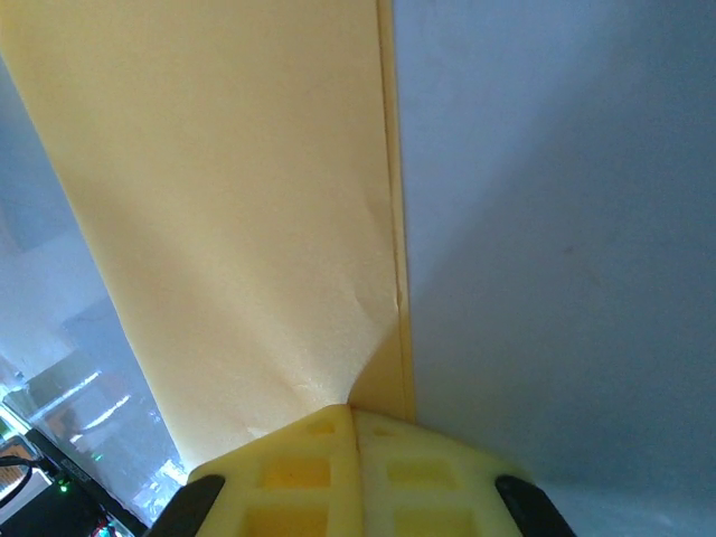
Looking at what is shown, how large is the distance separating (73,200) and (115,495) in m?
0.345

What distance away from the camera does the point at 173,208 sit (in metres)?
0.097

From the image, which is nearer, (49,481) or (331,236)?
(331,236)

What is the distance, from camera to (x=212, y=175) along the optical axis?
0.084m

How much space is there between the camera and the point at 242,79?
0.067 m

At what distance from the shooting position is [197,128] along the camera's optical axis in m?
0.079

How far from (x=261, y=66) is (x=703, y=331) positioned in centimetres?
6.6

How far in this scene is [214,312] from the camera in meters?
0.109

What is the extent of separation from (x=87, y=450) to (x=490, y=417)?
1.168 feet

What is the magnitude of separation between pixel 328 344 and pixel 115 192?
6.5 centimetres

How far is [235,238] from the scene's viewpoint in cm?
9.0

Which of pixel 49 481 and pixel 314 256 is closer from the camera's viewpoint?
pixel 314 256

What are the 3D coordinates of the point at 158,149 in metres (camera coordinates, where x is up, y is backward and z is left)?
(0.024, -0.089, 0.040)

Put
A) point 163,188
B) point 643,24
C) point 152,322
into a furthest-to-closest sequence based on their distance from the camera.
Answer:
point 152,322, point 163,188, point 643,24

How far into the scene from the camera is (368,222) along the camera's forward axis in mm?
67

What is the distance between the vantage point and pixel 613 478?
6.6cm

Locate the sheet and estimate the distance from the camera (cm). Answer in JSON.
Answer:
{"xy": [236, 189], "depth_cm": 8.2}

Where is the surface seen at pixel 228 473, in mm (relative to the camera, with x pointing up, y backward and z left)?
(-30, -64, 19)
